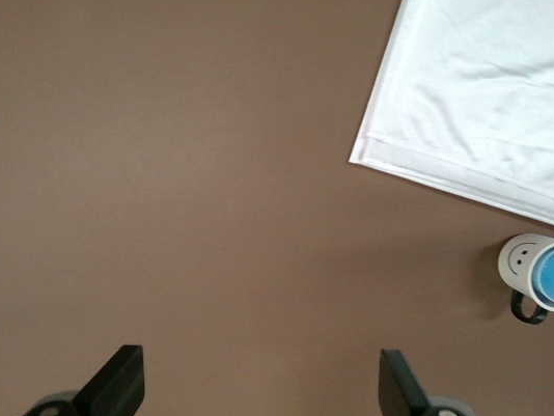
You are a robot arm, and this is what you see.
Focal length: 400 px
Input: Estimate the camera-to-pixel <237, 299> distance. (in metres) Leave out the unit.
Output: 0.600
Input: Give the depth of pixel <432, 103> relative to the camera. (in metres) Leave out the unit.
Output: 0.567
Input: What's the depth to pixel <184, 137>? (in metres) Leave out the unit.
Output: 0.582
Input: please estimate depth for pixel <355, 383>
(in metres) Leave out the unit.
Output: 0.608
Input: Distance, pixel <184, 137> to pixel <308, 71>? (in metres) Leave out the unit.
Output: 0.201
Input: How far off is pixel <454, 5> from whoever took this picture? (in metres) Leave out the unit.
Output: 0.555
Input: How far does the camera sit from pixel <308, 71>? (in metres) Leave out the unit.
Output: 0.570
